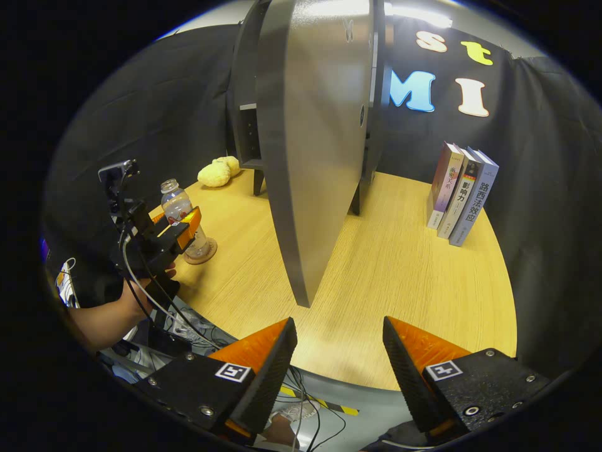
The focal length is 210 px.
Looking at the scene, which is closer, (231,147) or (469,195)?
(469,195)

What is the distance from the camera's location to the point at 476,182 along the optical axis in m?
0.273

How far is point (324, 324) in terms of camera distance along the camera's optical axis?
276 millimetres

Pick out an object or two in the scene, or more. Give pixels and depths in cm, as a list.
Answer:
- wooden table (413, 282): 31.2 cm
- bottle (178, 210): 32.9 cm
- yellow plush toy (217, 171): 63.1 cm

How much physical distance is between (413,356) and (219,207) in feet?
2.013

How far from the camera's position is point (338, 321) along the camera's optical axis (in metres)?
0.277

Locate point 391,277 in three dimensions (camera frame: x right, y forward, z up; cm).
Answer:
(16.5, 33.1, -10.9)

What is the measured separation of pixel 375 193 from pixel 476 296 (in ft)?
1.439

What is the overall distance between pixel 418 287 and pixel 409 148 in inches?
29.61

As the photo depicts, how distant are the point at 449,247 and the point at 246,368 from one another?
47.6 cm

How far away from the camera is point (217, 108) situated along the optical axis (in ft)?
2.689

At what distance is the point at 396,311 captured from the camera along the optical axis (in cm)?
27.3

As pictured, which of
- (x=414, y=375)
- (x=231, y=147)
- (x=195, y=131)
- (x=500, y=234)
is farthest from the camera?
(x=231, y=147)

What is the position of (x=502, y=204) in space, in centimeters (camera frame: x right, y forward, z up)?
(87.2, 53.7, 12.2)

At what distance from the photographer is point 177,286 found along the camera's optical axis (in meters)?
0.351

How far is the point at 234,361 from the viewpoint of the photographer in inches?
3.16

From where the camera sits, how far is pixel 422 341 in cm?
8.3

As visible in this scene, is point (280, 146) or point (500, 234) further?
point (500, 234)
